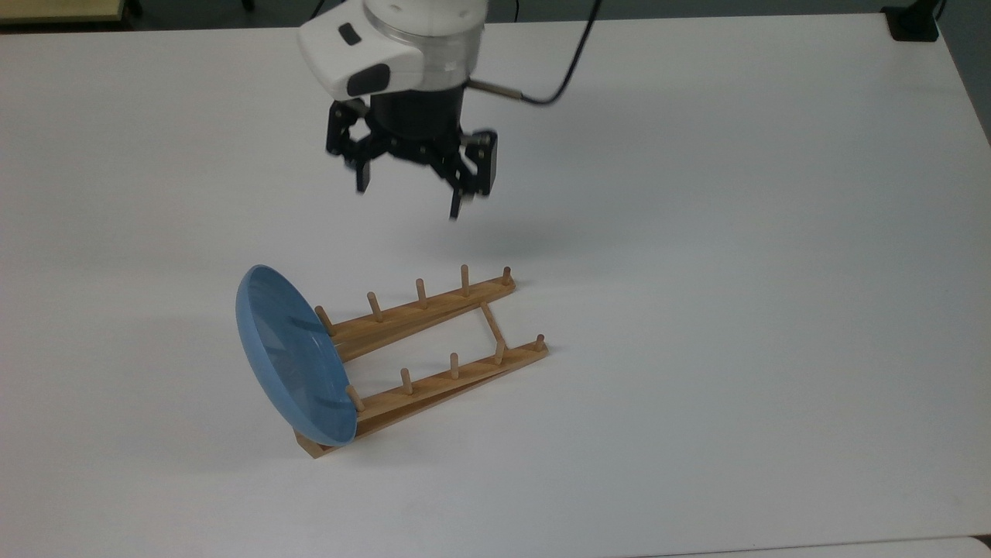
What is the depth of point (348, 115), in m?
0.590
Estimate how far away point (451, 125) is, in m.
0.560
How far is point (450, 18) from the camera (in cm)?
46.0
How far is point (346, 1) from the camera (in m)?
0.491
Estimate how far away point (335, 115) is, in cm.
58.3
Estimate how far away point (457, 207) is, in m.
0.648
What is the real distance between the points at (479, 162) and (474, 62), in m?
0.095
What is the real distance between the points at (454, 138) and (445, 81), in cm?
7.9
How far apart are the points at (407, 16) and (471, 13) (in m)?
0.044
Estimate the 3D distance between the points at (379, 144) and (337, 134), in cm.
4.1
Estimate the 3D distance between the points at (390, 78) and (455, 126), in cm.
9.5
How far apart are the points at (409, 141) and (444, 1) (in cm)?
15.7
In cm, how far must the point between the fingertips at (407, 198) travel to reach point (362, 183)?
4.5
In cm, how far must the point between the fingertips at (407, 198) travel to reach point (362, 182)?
4.5
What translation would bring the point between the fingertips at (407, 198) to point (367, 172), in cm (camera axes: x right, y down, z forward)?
-3.8, -2.4, -0.7
